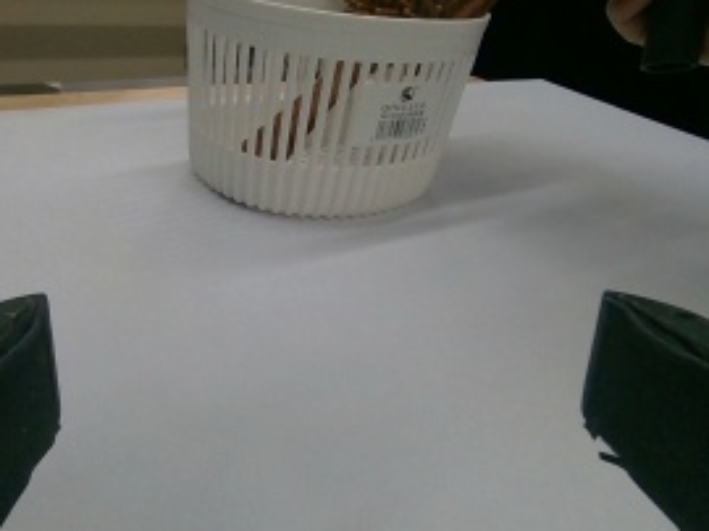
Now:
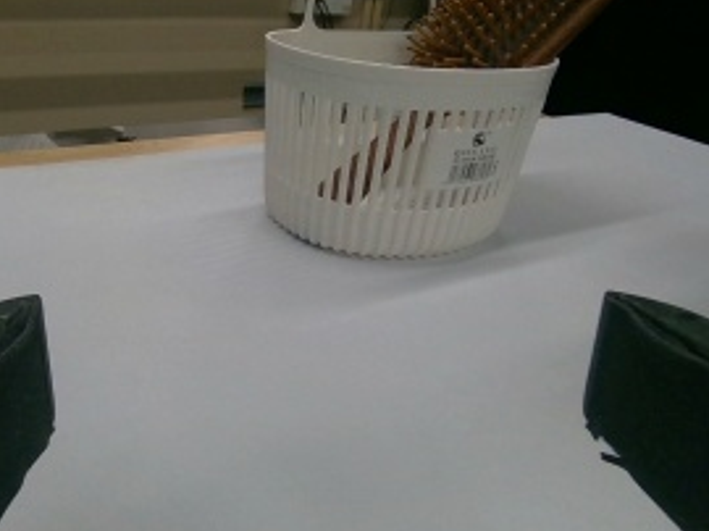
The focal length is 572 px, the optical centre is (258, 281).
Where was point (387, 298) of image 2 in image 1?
[312, 258]
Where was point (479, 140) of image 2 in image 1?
[407, 95]
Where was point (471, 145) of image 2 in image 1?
[399, 100]
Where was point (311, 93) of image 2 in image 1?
[233, 39]
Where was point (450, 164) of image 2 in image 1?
[378, 120]
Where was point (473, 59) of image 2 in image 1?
[405, 10]
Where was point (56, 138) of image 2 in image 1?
out of view
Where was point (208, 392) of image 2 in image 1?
[116, 358]
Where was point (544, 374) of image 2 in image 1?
[465, 335]
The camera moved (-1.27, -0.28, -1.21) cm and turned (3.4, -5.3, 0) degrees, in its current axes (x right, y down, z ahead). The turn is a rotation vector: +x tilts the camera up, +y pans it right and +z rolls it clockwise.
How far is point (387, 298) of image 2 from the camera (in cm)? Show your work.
Same point in image 1: (312, 258)
Lens distortion: small
With the camera's turn undone = (312, 258) rotated by (-3.4, 5.3, 0) degrees = (366, 292)
Parallax in x = 366 - 387 = -21 px
Pixels from centre = 366 - 258 = 108 px
Depth = (focal length * move right - pixels from centre * move ahead) / parallax = (572 * (-1.27) - 108 * (-1.21)) / (-21) = (-726.44 - (-130.68)) / (-21) = -595.76 / (-21) = 28.4 cm
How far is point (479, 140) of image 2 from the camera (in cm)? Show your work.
Same point in image 1: (407, 95)
Lens distortion: small
With the camera's turn undone = (407, 95) rotated by (-3.4, 5.3, 0) degrees = (462, 127)
Parallax in x = 462 - 479 = -17 px
Pixels from centre = 462 - 258 = 204 px
Depth = (focal length * move right - pixels from centre * move ahead) / parallax = (572 * (-1.27) - 204 * (-1.21)) / (-17) = (-726.44 - (-246.84)) / (-17) = -479.6 / (-17) = 28.2 cm
